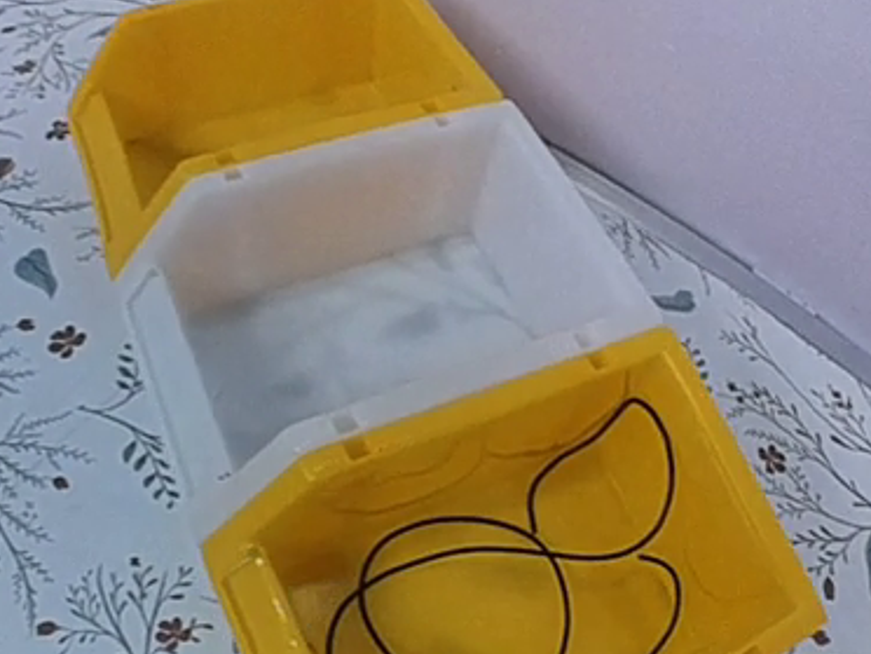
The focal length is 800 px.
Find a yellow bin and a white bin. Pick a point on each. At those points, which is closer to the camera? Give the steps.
Yellow bin: pixel (649, 488), depth ~ 29.3 cm
White bin: pixel (321, 294), depth ~ 35.8 cm
Depths: 29.3 < 35.8
Closer: yellow bin
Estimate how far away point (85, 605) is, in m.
0.30
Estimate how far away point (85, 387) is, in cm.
33.9
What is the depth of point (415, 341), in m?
0.35
